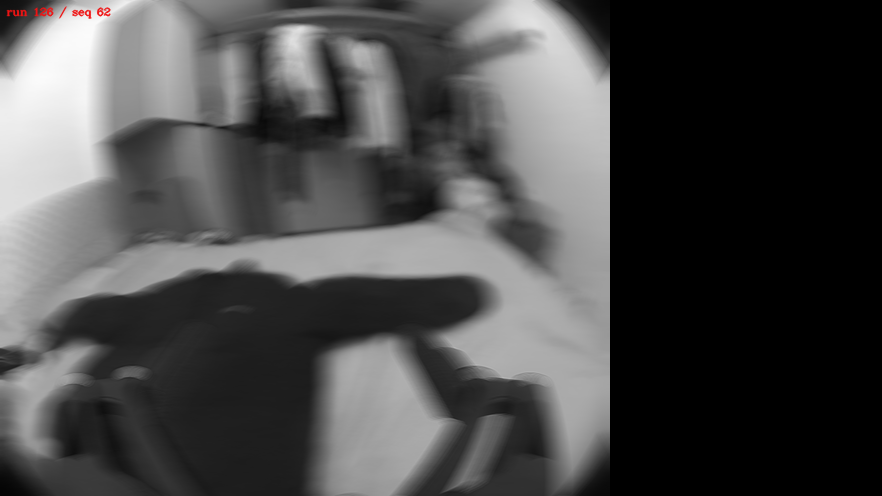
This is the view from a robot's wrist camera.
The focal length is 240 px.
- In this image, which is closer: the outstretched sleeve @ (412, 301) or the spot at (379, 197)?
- The outstretched sleeve @ (412, 301)
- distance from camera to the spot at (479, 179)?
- 134.0 centimeters
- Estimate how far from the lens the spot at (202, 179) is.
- 155.1 centimeters
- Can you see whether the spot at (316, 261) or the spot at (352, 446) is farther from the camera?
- The spot at (316, 261)
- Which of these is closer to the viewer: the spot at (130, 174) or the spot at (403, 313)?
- The spot at (403, 313)
